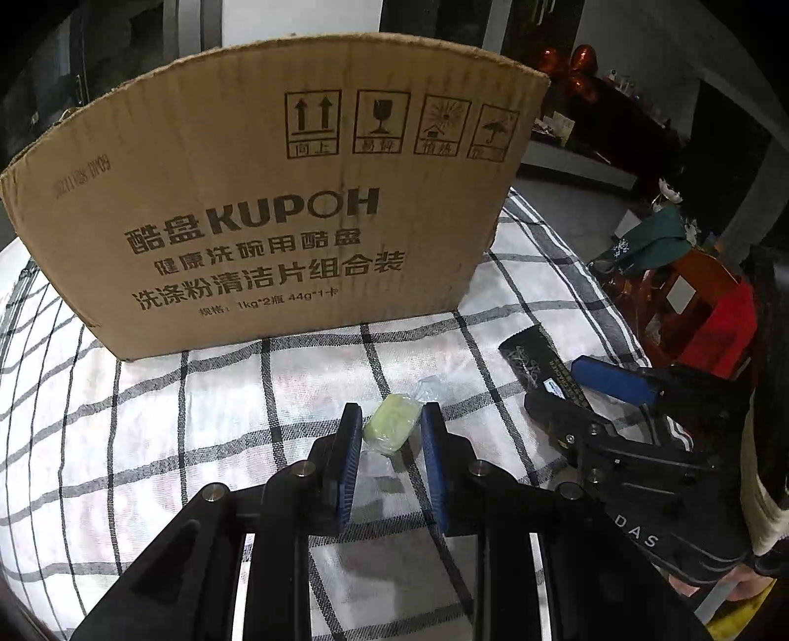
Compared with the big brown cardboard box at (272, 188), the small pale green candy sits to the right in the photo.
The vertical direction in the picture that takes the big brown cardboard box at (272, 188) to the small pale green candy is down.
